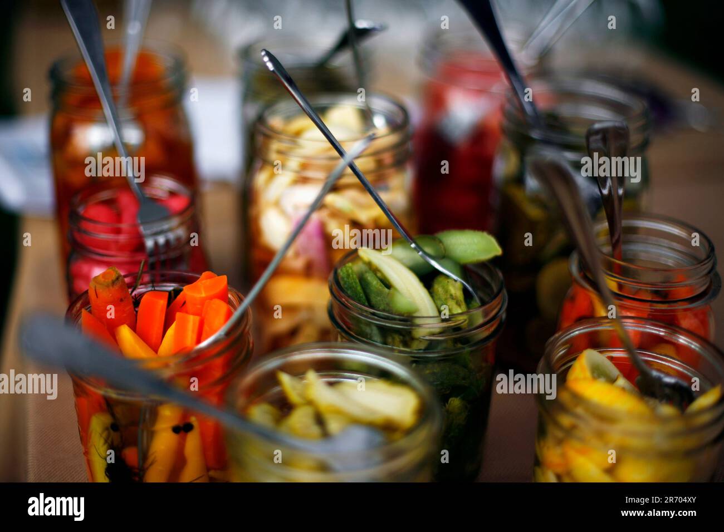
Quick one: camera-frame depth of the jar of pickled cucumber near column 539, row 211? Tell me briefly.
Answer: About 61.5 centimetres from the camera.
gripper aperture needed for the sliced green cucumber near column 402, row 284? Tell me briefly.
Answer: Best guess: 2.3 centimetres.
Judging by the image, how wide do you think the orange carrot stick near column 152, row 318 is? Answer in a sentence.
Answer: It's about 1.3 centimetres across.
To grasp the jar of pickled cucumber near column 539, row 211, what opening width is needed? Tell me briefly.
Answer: Around 8.0 centimetres across.
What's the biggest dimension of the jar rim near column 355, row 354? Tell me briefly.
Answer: Best guess, 7.7 centimetres.
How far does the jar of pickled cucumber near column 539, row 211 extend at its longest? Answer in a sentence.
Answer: It comes to about 16.6 centimetres.
